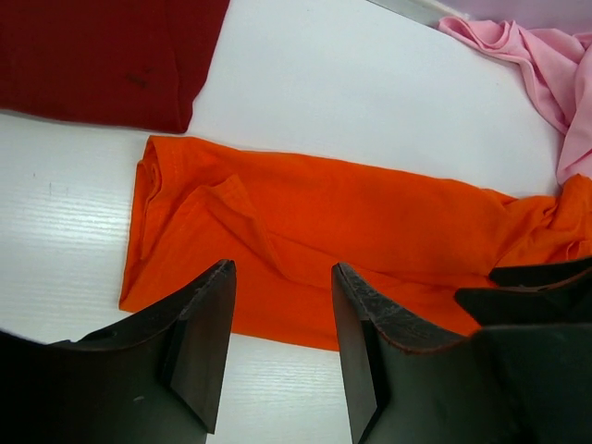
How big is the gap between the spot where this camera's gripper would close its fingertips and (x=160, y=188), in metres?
0.172

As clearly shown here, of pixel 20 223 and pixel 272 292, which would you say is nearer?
pixel 20 223

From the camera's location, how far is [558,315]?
250mm

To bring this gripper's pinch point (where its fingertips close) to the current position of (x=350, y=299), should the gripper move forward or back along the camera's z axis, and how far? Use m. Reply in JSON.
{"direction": "back", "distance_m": 0.049}

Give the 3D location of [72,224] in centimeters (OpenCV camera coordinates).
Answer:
(-17.6, -0.2, 27.8)

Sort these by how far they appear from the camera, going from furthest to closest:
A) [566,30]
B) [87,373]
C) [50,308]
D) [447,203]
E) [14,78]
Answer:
[566,30] > [447,203] > [50,308] > [14,78] > [87,373]

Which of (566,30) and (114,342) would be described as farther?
(566,30)

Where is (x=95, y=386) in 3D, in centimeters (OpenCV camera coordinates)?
(-2.9, 2.3, 5.1)

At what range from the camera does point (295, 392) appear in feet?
1.115

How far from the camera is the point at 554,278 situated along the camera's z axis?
31.8cm

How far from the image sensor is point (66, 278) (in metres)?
0.275

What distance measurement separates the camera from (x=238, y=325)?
0.320 metres

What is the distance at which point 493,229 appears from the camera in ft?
1.378

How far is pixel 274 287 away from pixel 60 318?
0.170 metres

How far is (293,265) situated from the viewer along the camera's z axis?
13.29 inches

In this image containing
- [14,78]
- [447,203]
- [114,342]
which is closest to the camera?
[114,342]

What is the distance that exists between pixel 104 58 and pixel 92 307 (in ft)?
0.628

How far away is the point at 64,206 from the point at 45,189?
1.8 centimetres

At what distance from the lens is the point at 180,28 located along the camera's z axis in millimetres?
299

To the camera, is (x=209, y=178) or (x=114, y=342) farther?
(x=209, y=178)

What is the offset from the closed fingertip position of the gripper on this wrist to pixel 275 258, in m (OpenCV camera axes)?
(-0.015, 0.012, 0.173)

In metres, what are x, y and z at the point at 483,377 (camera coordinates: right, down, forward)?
(0.018, 0.015, 0.035)

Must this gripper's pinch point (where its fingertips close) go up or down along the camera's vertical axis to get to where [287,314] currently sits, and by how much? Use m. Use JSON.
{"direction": "down", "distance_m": 0.065}

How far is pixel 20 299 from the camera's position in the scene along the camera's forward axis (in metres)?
0.265

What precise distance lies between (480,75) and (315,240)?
0.302 m

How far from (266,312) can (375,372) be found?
0.883 feet

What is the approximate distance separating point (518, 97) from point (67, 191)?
51.8 centimetres
